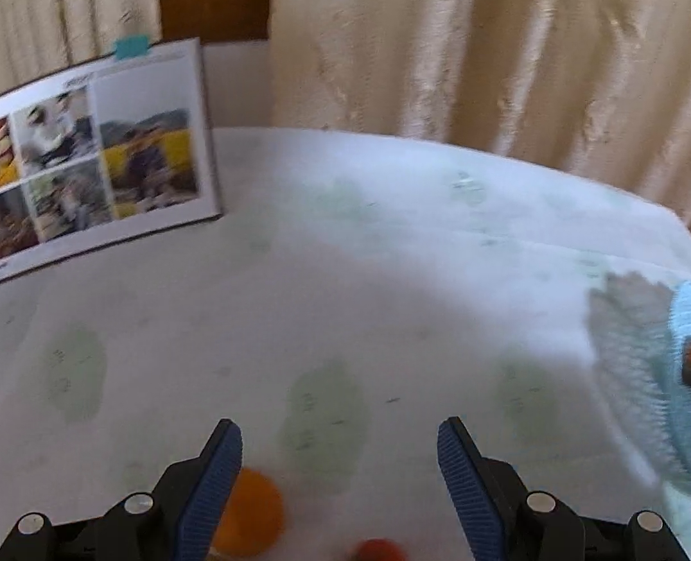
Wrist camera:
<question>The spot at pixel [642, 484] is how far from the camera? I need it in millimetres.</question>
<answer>171</answer>
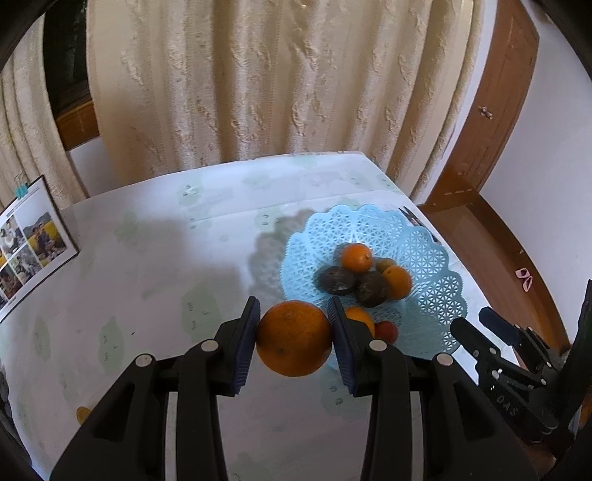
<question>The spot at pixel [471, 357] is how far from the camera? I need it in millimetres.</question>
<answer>204</answer>
